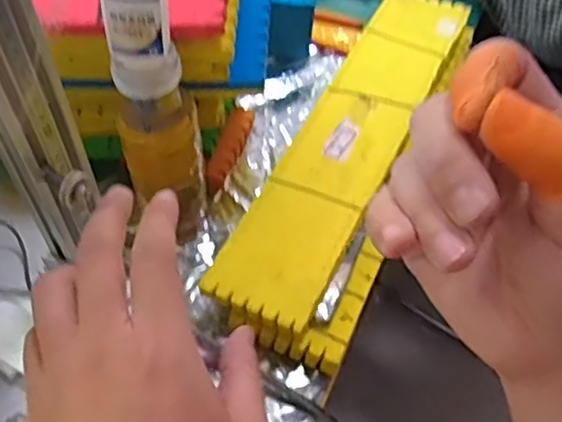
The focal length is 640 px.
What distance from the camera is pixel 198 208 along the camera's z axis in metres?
0.495

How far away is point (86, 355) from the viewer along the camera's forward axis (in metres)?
0.256

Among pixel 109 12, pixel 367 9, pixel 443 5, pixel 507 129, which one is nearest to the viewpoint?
pixel 507 129

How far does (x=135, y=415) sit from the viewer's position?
0.240 meters

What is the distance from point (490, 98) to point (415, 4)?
0.411 metres

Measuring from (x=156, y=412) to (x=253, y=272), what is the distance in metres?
0.187

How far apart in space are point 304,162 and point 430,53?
0.536 feet

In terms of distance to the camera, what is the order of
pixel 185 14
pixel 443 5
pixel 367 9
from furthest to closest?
pixel 367 9
pixel 443 5
pixel 185 14

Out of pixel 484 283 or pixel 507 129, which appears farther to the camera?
pixel 484 283

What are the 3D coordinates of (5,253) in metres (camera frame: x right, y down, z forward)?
(-0.201, 0.030, 0.449)

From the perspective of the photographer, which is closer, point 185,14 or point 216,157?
point 185,14

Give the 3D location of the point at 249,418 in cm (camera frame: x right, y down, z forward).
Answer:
(-1.4, 9.4, 28.2)

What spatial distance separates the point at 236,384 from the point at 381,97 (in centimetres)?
30.9

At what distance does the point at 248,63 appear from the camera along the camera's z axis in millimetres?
438

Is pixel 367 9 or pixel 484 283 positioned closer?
pixel 484 283

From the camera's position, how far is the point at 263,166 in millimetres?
542

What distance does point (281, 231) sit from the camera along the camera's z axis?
0.436m

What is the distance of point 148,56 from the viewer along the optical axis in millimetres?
363

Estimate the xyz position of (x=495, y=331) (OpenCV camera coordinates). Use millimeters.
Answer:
(89, 51, 269)

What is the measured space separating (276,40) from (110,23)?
0.282m

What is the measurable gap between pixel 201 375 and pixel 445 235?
0.115 meters

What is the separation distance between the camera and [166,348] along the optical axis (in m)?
0.253

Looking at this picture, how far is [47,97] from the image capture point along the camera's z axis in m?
0.313
